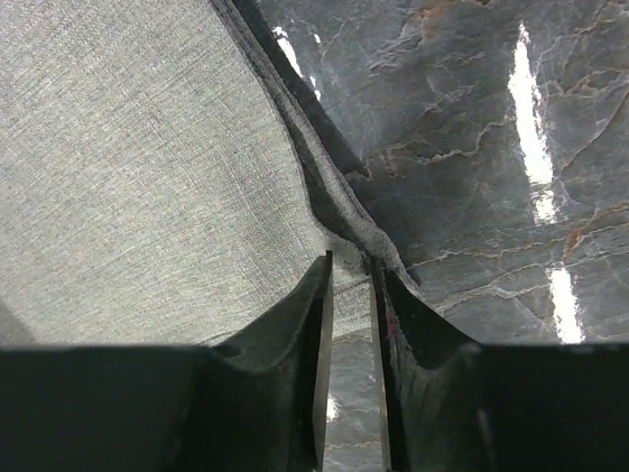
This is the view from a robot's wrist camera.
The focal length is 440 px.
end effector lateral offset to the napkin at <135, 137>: 7.7 centimetres left
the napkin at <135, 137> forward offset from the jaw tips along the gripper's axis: 3.9 centimetres
